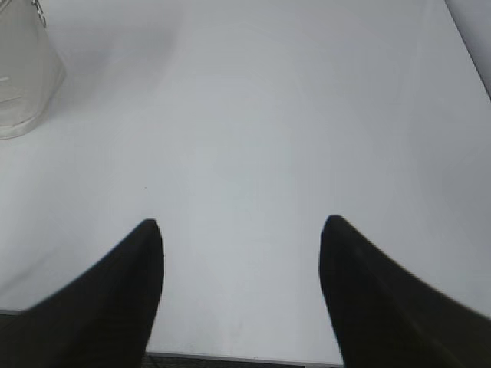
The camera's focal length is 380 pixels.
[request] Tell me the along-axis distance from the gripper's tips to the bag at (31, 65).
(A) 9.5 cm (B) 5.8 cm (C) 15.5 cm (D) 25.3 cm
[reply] D
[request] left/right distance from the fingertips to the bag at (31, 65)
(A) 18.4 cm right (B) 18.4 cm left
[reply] B
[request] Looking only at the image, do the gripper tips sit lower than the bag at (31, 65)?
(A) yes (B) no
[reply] A
